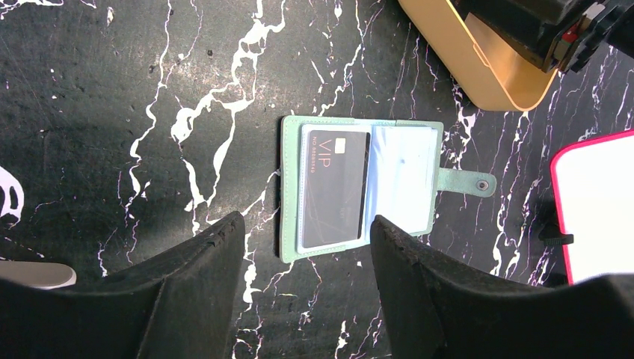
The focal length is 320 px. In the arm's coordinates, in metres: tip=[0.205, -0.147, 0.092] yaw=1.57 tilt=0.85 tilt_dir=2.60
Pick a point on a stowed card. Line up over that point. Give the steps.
Stowed card: at (336, 147)
Spot straight below the gripper: (248, 191)
Offset right in the image ≈ 0.063 m
Offset up in the image ≈ 0.027 m
Image right, in the arm's axes = (cos(yaw), sin(yaw)) = (cos(1.57), sin(1.57)) = (0.001, 1.000)
Image up, in the arm's axes = (-sin(yaw), cos(yaw)) = (-1.000, 0.001)
Move = offset right · image right + offset up · image up = 0.063 · (0.001, 1.000) + 0.027 · (-1.000, 0.001) = (-0.027, 0.063) m
Goal = tip + move = (0.205, -0.147) + (-0.027, 0.063) = (0.178, -0.084) m
Length of the move = √((-0.027)² + 0.063²) = 0.069 m
Lined up already (within 0.02 m)? 0.069 ≥ 0.02, so no
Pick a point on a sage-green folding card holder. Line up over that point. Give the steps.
Sage-green folding card holder: at (467, 182)
Spot straight below the gripper: (248, 191)
Offset right in the image ≈ 0.201 m
Offset up in the image ≈ -0.009 m (as if seen from straight overhead; perspective puts the point's pixel above the landing spot)
Image right, in the arm's axes = (cos(yaw), sin(yaw)) = (cos(1.57), sin(1.57)) = (0.001, 1.000)
Image up, in the arm's axes = (-sin(yaw), cos(yaw)) = (-1.000, 0.001)
Move = offset right · image right + offset up · image up = 0.201 · (0.001, 1.000) + (-0.009) · (-1.000, 0.001) = (0.009, 0.201) m
Goal = tip + move = (0.205, -0.147) + (0.009, 0.201) = (0.214, 0.054) m
Length of the move = √(0.009² + 0.201²) = 0.201 m
Lined up already (within 0.02 m)? 0.201 ≥ 0.02, so no
